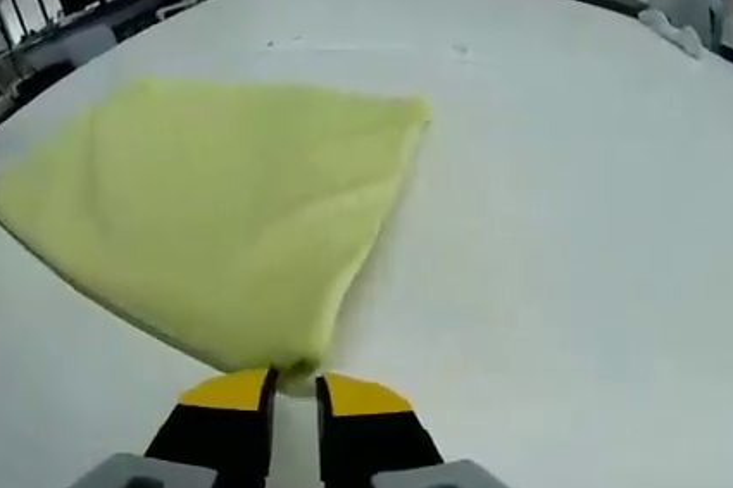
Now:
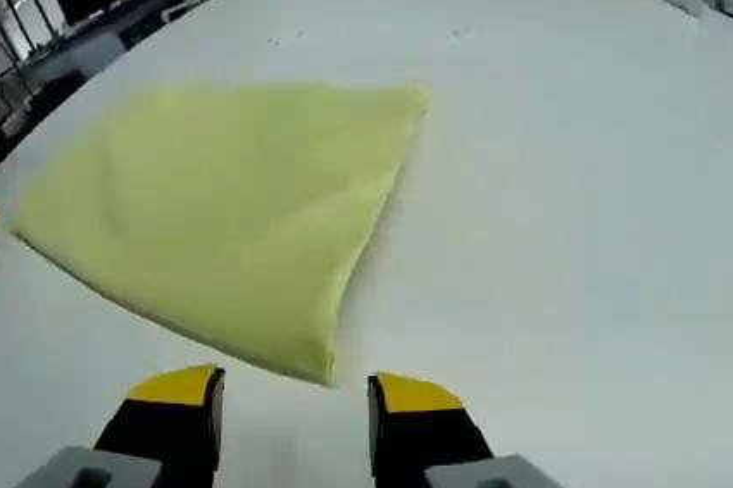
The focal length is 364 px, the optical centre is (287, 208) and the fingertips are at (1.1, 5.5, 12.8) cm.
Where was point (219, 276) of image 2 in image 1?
[204, 275]
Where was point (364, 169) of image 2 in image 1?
[364, 177]
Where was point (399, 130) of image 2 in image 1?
[401, 139]
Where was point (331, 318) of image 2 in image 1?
[328, 326]
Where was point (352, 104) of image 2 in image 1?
[351, 110]
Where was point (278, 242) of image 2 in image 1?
[271, 244]
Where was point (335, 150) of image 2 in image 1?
[334, 156]
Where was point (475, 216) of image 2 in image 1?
[477, 231]
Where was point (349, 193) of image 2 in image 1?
[348, 200]
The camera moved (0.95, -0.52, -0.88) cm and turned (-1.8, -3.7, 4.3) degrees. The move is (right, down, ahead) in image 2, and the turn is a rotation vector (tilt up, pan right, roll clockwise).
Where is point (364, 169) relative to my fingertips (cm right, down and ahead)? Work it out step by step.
In image 1: (364, 177)
Lens distortion: small
Without the rotation = (364, 177) rotated by (1.8, 3.7, -4.3) degrees = (386, 158)
Shift in x = 386 - 364 = 22 px
Pixels from centre = 386 - 287 = 99 px
Depth = (focal length · move right - pixels from centre · move ahead) / shift = (364 · 0.95 - 99 · (-0.88)) / 22 = (345.8 - (-87.12)) / 22 = 432.92 / 22 = 19.7 cm
Right of the camera = (x - centre x) · depth / focal length = (364 - 287) · 19.7 / 364 = 4.2 cm
Down from the camera = (y - centre y) · depth / focal length = (169 - 208) · 19.7 / 364 = -2.1 cm
Offset = (right, down, depth) - fingertips = (4.2, -2.1, 19.7) - (1.1, 5.5, 12.8) = (3.1, -7.6, 6.9) cm
Is that point where the fingertips would close? no
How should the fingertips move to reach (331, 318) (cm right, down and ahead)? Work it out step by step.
In image 1: (328, 326)
Lens distortion: small
Without the rotation = (328, 326) rotated by (1.8, 3.7, -4.3) degrees = (360, 310)
Shift in x = 360 - 331 = 29 px
Pixels from centre = 360 - 287 = 73 px
Depth = (focal length · move right - pixels from centre · move ahead) / shift = (364 · 0.95 - 73 · (-0.88)) / 29 = (345.8 - (-64.24)) / 29 = 410.04 / 29 = 14.1 cm
Right of the camera ≈ 1.8 cm
Down from the camera ≈ 4.4 cm
Offset = (right, down, depth) - fingertips = (1.8, 4.4, 14.1) - (1.1, 5.5, 12.8) = (0.7, -1.1, 1.3) cm
Is that point where the fingertips would close? maybe
